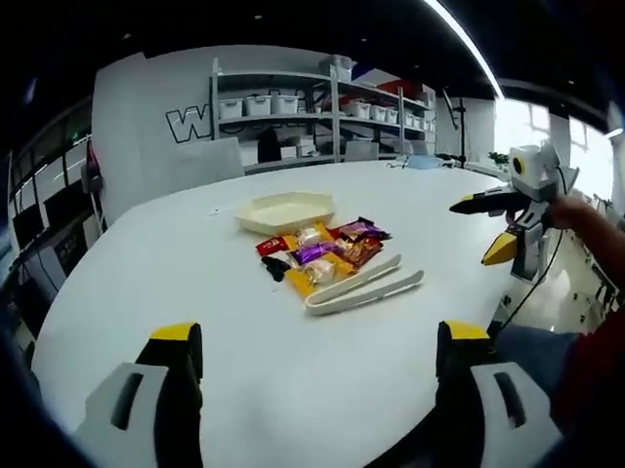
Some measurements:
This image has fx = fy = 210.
**camera to the white round table @ x=146, y=263 distance pls
No need to be exact.**
Roughly 28 centimeters.

**camera to the surface at x=335, y=218 distance pls
No need to be exact.**
Roughly 43 centimeters.

**camera to the surface at x=456, y=354 distance pls
No need to be exact.**
Roughly 6 centimeters.

**camera to the surface at x=329, y=103 distance pls
No need to be exact.**
Roughly 261 centimeters.

**camera to the surface at x=469, y=311 distance pls
No need to be exact.**
Roughly 17 centimeters.

**camera to the surface at x=323, y=81 distance pls
No need to be exact.**
Roughly 213 centimeters.

